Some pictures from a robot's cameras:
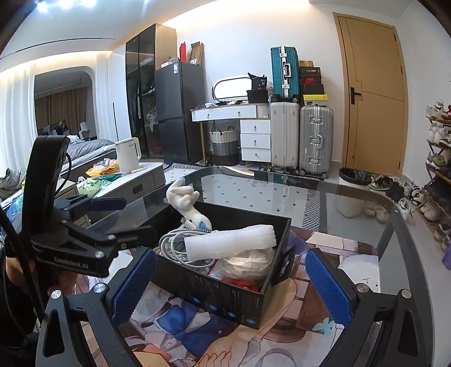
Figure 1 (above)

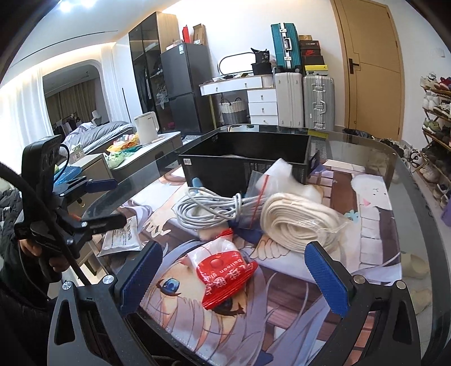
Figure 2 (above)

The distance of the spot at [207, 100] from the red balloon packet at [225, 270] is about 2.53 m.
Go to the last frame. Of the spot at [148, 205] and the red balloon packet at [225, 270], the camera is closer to the red balloon packet at [225, 270].
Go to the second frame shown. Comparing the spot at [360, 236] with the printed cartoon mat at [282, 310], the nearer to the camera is the printed cartoon mat at [282, 310].
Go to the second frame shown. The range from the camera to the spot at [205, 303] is 0.12 m.
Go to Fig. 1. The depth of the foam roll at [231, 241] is 0.17 m.
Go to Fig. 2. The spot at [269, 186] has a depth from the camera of 0.16 m.
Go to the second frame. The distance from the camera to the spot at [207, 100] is 2.19 m.
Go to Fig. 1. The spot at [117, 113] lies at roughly 2.82 m from the camera.
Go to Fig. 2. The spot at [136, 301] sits 0.06 m from the camera.
